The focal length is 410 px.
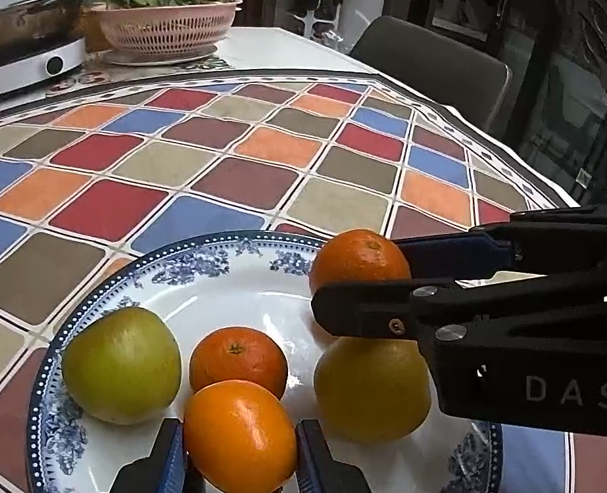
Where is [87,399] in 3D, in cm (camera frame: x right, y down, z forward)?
(-7.8, 5.4, 12.4)

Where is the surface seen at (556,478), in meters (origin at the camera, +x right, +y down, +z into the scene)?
(0.144, 0.113, 0.161)

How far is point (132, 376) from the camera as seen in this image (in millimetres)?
128

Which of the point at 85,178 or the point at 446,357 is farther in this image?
the point at 85,178

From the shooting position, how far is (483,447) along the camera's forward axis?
15.8 cm

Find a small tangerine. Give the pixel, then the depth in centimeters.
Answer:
(239,360), 15.0 centimeters

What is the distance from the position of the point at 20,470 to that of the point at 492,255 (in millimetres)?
213

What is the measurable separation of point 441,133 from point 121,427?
0.502 metres

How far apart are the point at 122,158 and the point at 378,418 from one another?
11.72 inches

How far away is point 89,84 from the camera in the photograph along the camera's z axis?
0.503 meters

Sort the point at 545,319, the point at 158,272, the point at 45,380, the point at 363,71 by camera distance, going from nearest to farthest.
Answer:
1. the point at 545,319
2. the point at 45,380
3. the point at 158,272
4. the point at 363,71

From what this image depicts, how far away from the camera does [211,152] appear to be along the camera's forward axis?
350mm

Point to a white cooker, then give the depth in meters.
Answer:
(15, 53), 0.440 meters

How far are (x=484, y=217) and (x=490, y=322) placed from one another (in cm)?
30.0

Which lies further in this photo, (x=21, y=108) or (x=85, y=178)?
(x=21, y=108)

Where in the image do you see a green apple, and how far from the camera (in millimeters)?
(121, 365), 127 millimeters

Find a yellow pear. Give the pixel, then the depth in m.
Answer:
(373,388), 0.141 m

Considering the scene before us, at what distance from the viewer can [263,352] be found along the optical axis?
0.513 feet

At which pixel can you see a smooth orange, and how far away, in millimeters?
(242, 441), 94 millimeters

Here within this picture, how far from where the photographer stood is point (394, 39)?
0.763m

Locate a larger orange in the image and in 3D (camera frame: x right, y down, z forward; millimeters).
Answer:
[360,263], at (21, 6, 146)

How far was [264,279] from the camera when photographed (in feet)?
0.735

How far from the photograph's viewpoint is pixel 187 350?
0.595ft
